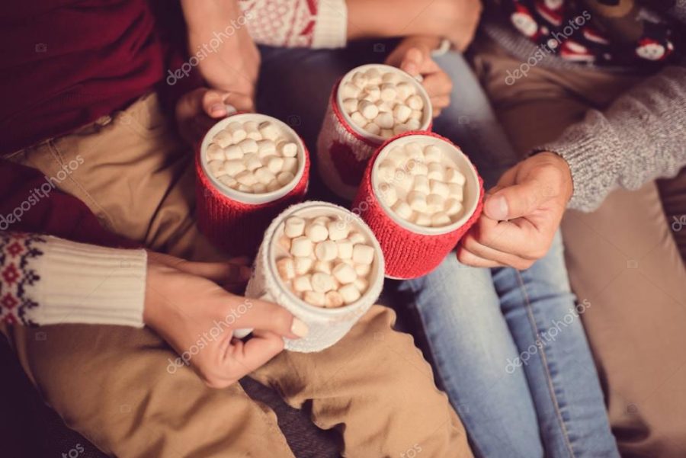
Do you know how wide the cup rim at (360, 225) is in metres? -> That'd be about 0.084 m.
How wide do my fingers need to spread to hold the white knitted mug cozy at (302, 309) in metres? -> The white knitted mug cozy at (302, 309): about 0.095 m.
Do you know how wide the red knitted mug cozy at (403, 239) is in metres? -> I'd say 0.090 m.
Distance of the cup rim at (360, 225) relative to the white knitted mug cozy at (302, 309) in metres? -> Around 0.079 m, point to point.
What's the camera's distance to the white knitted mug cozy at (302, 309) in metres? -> The depth is 0.524 m.
